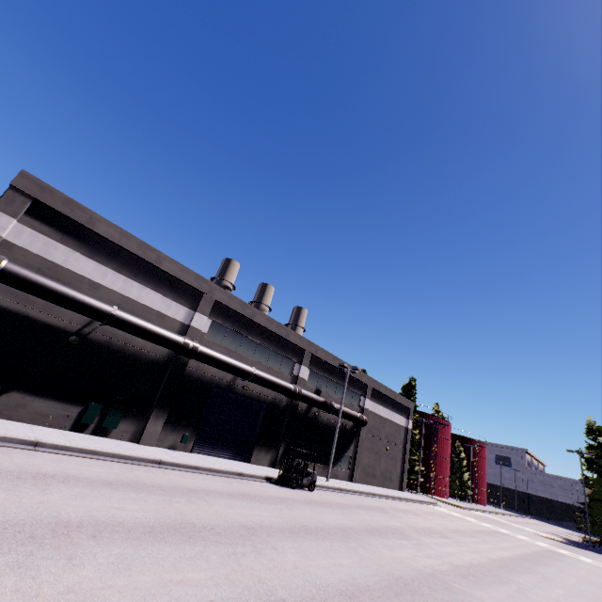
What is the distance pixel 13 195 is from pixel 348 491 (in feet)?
93.9

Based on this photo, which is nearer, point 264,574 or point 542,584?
point 264,574

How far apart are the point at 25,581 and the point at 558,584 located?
1955 cm

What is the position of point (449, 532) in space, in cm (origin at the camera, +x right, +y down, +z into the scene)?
(917, 1435, 1862)

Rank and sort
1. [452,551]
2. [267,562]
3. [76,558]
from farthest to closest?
1. [452,551]
2. [267,562]
3. [76,558]

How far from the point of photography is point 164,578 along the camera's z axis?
542 cm

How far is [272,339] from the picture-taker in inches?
1001

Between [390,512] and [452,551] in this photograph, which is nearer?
[452,551]

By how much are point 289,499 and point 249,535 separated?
24.5 feet

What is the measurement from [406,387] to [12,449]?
49892mm

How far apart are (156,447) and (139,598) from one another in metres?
15.2

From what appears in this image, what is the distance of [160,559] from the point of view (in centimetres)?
602

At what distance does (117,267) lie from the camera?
1767cm

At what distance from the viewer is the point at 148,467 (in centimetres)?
1346

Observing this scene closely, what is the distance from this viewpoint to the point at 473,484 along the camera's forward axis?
6222cm

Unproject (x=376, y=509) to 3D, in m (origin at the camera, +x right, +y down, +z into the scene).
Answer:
(4.99, 13.74, 19.84)

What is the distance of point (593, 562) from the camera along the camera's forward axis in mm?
23344

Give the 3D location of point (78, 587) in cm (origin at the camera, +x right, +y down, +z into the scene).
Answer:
(-337, 433, 455)

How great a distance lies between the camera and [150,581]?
5.20 metres

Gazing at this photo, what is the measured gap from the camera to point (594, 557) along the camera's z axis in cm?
2748

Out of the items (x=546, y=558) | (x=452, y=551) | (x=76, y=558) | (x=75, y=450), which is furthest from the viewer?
(x=546, y=558)

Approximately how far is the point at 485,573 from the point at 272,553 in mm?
9737

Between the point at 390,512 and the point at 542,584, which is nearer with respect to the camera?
the point at 542,584
